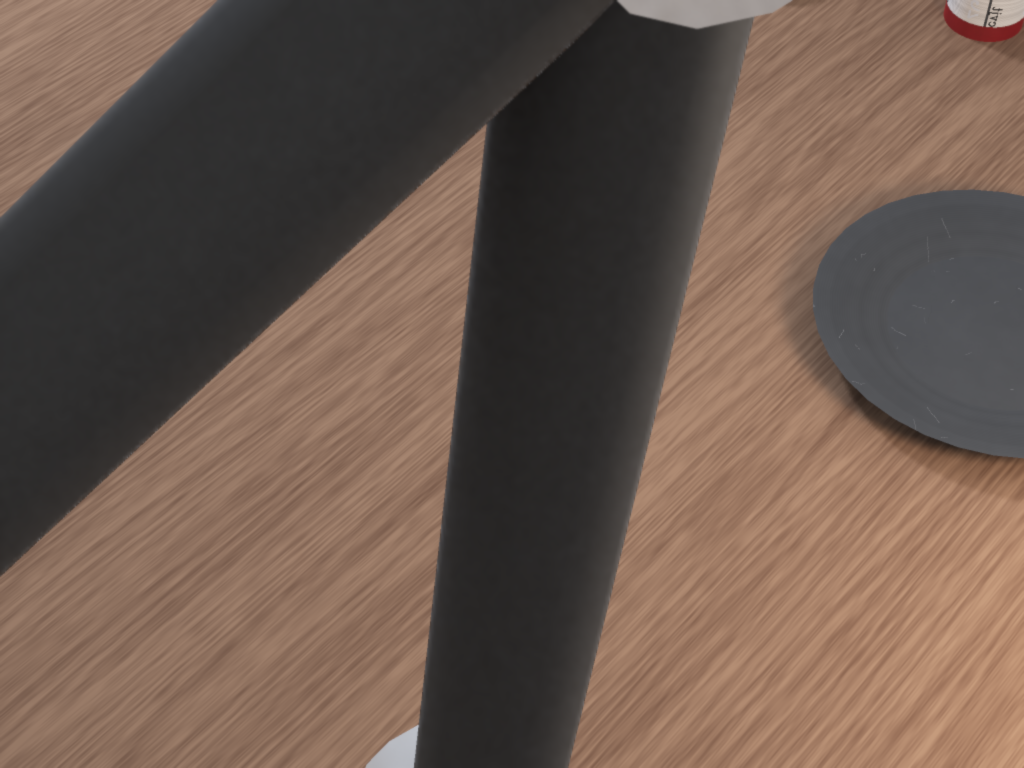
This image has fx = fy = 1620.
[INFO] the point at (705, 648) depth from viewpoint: 0.966 metres.
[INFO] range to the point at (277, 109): 0.342 metres.
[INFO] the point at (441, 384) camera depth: 1.105 metres.
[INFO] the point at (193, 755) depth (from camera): 0.922 metres.
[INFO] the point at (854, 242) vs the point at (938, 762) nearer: The point at (938, 762).
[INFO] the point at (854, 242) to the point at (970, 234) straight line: 0.090 metres.
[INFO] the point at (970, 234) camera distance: 1.184 metres.
